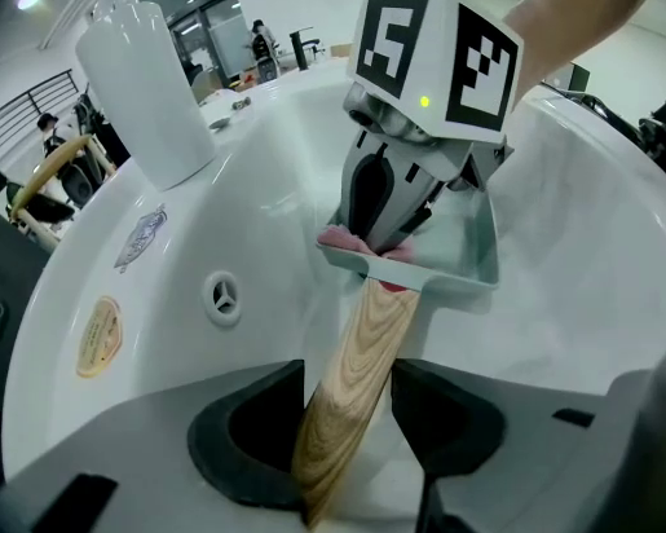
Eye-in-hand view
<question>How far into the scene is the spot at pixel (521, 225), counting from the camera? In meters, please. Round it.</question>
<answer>Close to 0.18 meters.</answer>
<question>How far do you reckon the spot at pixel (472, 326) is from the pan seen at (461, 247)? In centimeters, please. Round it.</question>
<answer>Around 8 centimeters.</answer>
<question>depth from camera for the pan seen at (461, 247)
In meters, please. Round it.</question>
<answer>Roughly 0.19 meters from the viewpoint.</answer>
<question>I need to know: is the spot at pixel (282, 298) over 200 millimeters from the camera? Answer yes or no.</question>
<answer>No</answer>
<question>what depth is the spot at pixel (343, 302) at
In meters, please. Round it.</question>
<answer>About 0.19 meters from the camera.</answer>
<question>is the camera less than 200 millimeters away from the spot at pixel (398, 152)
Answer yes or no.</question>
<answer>Yes</answer>
